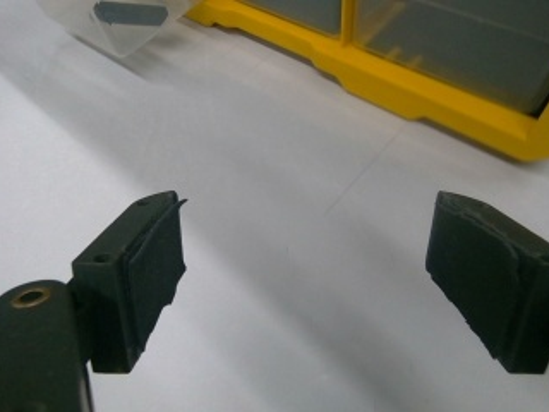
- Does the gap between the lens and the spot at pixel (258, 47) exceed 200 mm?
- Yes.
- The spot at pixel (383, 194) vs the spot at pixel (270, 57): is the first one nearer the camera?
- Yes.
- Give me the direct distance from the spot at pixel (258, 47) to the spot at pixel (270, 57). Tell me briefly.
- approx 17 mm
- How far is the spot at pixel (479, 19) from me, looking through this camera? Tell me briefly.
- 177 mm.
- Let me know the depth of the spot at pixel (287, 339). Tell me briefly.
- 171 mm, roughly.
